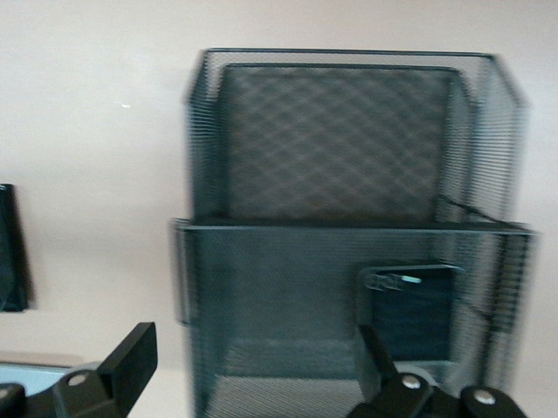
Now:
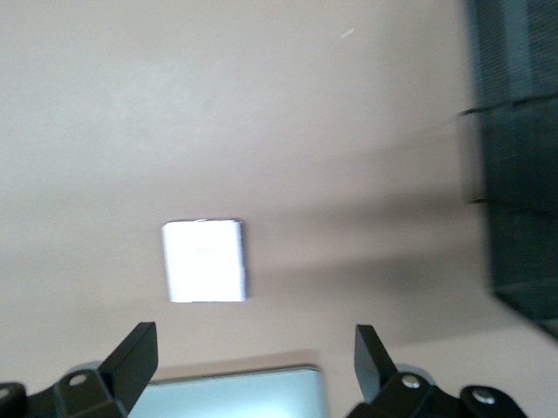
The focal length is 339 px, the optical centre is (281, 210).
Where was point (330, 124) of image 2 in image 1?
[110, 176]
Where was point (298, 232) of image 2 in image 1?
[76, 259]
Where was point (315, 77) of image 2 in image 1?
[101, 135]
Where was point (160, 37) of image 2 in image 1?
out of view
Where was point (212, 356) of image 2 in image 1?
out of view
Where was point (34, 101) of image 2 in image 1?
out of view
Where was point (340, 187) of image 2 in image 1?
[114, 230]
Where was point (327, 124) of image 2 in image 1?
[108, 176]
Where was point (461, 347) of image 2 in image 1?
hidden
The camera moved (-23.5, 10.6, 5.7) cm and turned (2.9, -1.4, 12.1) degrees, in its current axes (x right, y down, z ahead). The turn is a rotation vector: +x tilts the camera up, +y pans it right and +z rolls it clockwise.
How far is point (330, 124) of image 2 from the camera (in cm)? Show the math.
Same point in image 1: (110, 176)
Lens distortion: small
Without the rotation = (110, 176) rotated by (-2.9, 1.4, -12.1) degrees = (119, 229)
Shift in x = 119 - 330 = -211 px
Pixels from centre = 119 - 281 = -162 px
Depth = (focal length * move right - pixels from centre * move ahead) / shift = (339 * (-23.5) - (-162) * 5.7) / (-211) = (-7966.5 - (-923.4)) / (-211) = -7043.1 / (-211) = 33.4 cm
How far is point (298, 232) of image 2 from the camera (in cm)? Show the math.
Same point in image 1: (76, 259)
Lens distortion: small
Without the rotation = (76, 259) rotated by (-2.9, 1.4, -12.1) degrees = (101, 317)
Shift in x = 101 - 298 = -197 px
Pixels from centre = 101 - 281 = -180 px
Depth = (focal length * move right - pixels from centre * move ahead) / shift = (339 * (-23.5) - (-180) * 5.7) / (-197) = (-7966.5 - (-1026)) / (-197) = -6940.5 / (-197) = 35.2 cm
